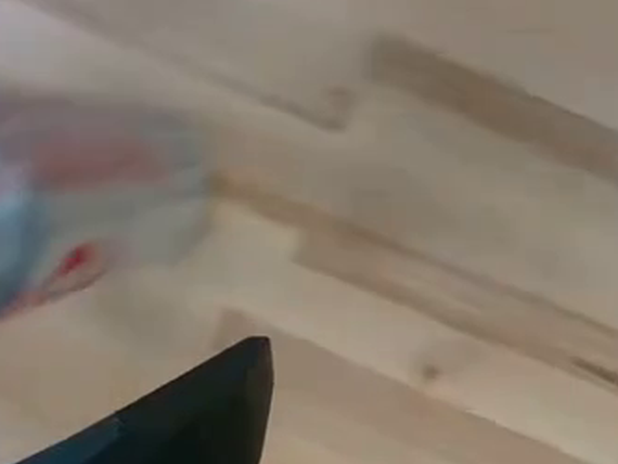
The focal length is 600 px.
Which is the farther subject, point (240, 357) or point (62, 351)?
point (62, 351)

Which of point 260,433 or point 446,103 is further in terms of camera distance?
point 446,103

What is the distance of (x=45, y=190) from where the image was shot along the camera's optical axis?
165 millimetres

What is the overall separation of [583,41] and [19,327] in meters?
0.28

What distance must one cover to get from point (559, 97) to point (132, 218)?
0.16 meters

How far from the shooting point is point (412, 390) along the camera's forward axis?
0.846 feet

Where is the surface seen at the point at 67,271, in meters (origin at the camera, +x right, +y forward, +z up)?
(-0.065, 0.178, -0.011)

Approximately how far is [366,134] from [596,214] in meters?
0.10

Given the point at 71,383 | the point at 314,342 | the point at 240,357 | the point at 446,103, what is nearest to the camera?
the point at 240,357

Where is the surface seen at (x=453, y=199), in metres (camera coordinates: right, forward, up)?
(0.060, 0.242, 0.013)

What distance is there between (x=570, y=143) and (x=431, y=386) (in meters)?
0.12

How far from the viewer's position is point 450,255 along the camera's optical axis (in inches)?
9.68

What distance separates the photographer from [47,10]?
10.65 inches

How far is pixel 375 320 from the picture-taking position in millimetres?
257

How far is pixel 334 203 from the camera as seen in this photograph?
0.25m

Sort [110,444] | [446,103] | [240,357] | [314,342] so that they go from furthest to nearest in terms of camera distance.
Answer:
[314,342], [446,103], [240,357], [110,444]

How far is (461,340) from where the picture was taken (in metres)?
0.25

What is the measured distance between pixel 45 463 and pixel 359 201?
0.640ft

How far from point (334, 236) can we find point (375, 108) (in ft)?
0.18

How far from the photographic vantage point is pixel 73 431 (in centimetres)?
30.1

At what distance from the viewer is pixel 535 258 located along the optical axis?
238mm

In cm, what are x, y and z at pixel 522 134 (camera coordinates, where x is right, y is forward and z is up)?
(8.5, 23.2, 3.9)

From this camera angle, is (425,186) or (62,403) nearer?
(425,186)
